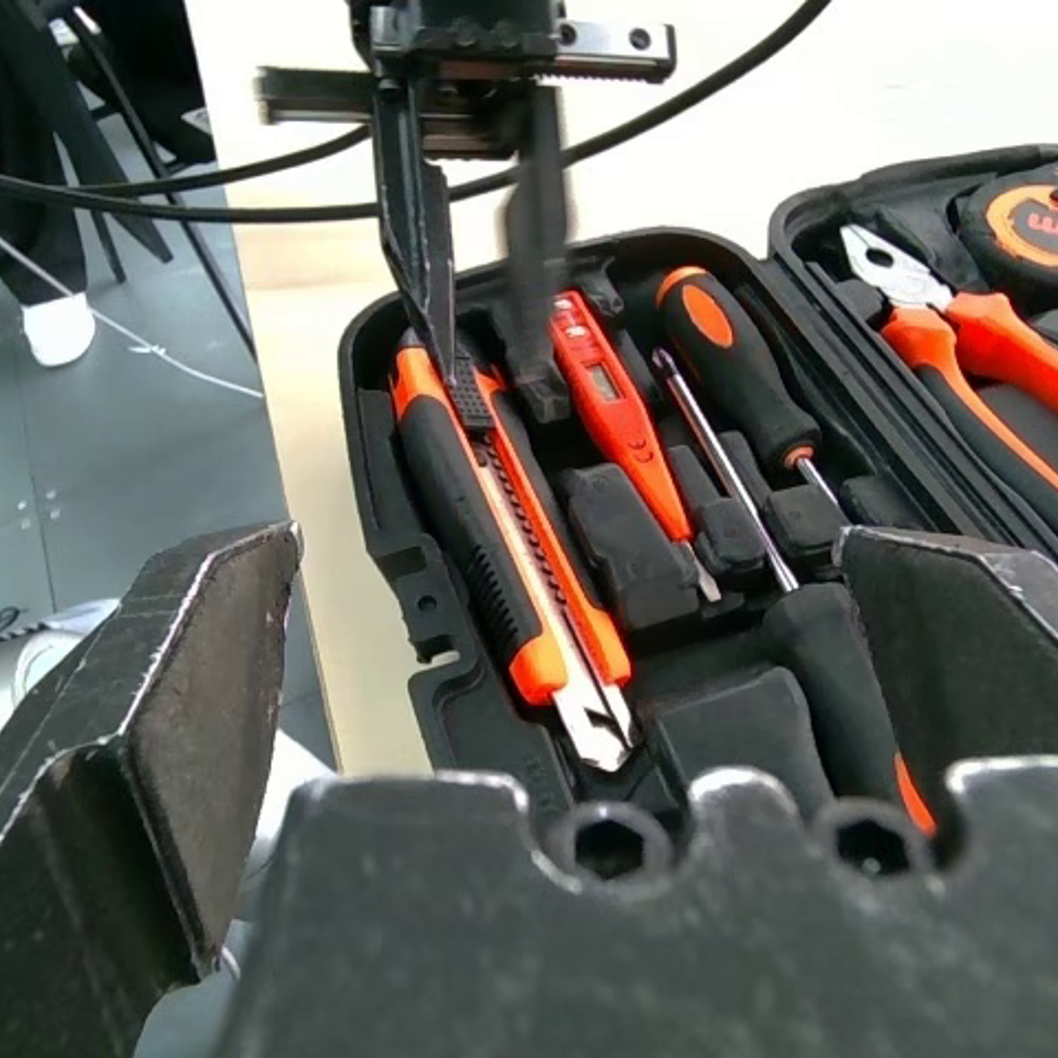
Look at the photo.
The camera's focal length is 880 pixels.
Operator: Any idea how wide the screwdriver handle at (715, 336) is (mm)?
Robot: 23 millimeters.
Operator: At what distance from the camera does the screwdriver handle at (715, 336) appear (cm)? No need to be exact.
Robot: 27 centimeters.
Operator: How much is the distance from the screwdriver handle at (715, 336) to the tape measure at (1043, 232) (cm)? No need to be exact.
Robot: 12 centimeters.
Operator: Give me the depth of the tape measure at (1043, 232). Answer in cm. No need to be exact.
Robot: 29 centimeters.
